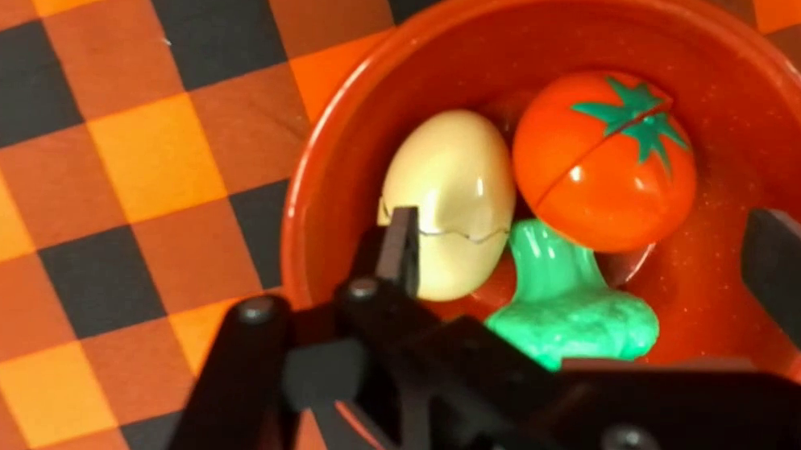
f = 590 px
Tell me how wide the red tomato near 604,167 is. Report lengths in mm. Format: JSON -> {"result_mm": 52}
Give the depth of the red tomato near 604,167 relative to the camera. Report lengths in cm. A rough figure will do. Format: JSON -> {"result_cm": 17}
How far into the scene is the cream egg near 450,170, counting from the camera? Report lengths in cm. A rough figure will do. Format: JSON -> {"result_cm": 18}
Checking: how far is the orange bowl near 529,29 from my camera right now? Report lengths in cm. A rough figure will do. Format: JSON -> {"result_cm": 18}
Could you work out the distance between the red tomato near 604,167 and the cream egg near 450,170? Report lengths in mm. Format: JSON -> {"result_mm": 47}
